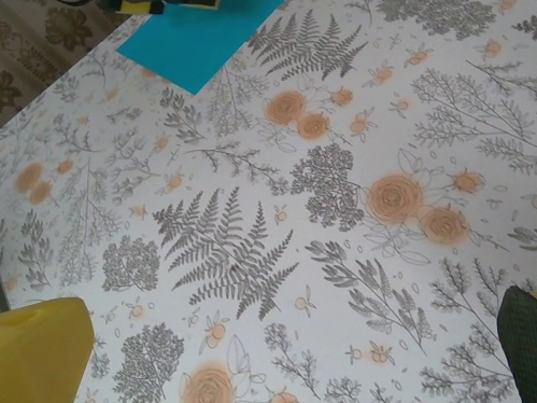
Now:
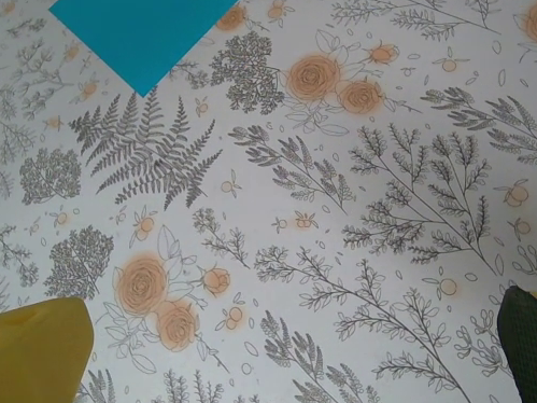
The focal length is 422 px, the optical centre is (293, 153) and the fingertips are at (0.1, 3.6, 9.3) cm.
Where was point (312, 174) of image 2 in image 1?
[389, 303]
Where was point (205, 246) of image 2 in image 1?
[275, 365]
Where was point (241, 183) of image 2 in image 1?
[316, 302]
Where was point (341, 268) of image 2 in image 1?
out of view
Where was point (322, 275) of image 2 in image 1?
out of view
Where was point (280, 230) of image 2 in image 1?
[354, 360]
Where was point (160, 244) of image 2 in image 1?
[230, 355]
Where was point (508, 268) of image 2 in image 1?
out of view
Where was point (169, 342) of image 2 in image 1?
out of view
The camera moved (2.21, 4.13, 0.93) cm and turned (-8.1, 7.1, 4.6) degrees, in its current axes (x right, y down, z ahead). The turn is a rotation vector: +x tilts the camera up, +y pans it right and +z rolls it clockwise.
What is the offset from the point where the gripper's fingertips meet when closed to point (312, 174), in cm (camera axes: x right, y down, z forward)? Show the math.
In image 1: (389, 303)
Lens distortion: small
Corrected for the turn = (389, 303) rotated by (8.1, -7.1, -4.6) degrees = (341, 231)
Disparity in y = 231 − 174 = 57 px
Pixels from centre = 231 − 153 = 78 px
Depth = (focal length × move down − pixels from centre × move ahead) / disparity = (422 × 4.13 − 78 × 0.93) / 57 = (1742.86 − 72.54) / 57 = 1670.32 / 57 = 29.3 cm
Right of the camera = (x − centre x) × depth / focal length = (312 − 293) × 29.3 / 422 = 1.3 cm
Down from the camera = (y − centre y) × depth / focal length = (174 − 153) × 29.3 / 422 = 1.5 cm
Offset = (right, down, depth) − fingertips = (1.3, 1.5, 29.3) − (0.1, 3.6, 9.3) = (1.2, -2.1, 20.0) cm
Between the fingers? no
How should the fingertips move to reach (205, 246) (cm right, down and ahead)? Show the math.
In image 1: (275, 365)
Lens distortion: small
Corrected for the turn = (275, 365) rotated by (8.1, -7.1, -4.6) degrees = (239, 299)
Disparity in y = 299 − 246 = 53 px
Pixels from centre = 299 − 153 = 146 px
Depth = (focal length × move down − pixels from centre × move ahead) / disparity = (422 × 4.13 − 146 × 0.93) / 53 = (1742.86 − 135.78) / 53 = 1607.08 / 53 = 30.3 cm
Right of the camera = (x − centre x) × depth / focal length = (205 − 293) × 30.3 / 422 = -6.3 cm
Down from the camera = (y − centre y) × depth / focal length = (246 − 153) × 30.3 / 422 = 6.7 cm
Offset = (right, down, depth) − fingertips = (-6.3, 6.7, 30.3) − (0.1, 3.6, 9.3) = (-6.4, 3.1, 21.0) cm
Between the fingers? no
